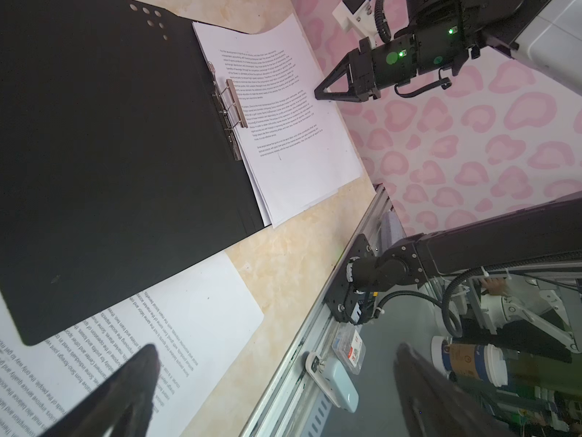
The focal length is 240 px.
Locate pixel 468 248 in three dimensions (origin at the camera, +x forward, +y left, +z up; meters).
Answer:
(0.355, -0.243, -0.038)

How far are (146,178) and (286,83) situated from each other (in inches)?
13.28

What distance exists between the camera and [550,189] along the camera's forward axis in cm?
56.3

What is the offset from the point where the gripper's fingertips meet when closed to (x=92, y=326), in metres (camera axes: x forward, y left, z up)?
(0.115, 0.173, -0.041)

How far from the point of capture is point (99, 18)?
25.8cm

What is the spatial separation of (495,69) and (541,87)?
8.2 cm

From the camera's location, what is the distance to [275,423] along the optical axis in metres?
0.323

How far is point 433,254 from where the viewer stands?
1.259ft

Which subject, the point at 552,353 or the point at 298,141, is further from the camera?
the point at 552,353

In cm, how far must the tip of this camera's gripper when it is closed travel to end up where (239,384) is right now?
25.7

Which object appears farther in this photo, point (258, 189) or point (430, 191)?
point (430, 191)

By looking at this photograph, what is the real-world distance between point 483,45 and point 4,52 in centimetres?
53.0

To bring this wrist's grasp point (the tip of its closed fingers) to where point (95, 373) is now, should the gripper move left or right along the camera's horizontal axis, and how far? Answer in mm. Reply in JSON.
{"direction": "left", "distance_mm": 167}

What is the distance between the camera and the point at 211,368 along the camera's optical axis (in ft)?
0.915

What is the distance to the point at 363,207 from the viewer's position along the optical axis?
61.7 cm

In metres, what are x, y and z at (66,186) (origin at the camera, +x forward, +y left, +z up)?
(0.211, 0.208, 0.028)

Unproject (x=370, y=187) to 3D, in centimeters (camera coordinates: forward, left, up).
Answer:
(66.6, -20.9, 7.7)

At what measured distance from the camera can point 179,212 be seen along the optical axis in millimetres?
283

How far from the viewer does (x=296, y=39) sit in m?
0.540

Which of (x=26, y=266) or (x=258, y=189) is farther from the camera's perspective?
(x=258, y=189)

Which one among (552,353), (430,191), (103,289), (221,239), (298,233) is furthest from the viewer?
(552,353)

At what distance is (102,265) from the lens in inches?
8.69

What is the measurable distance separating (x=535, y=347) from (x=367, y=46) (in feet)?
4.607

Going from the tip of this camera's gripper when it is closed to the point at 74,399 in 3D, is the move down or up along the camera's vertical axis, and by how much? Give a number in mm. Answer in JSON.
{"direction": "down", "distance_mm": 91}

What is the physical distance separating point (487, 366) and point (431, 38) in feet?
2.297

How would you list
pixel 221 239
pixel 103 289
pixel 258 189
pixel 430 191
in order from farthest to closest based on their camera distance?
pixel 430 191, pixel 258 189, pixel 221 239, pixel 103 289

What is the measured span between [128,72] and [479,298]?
143.3 cm
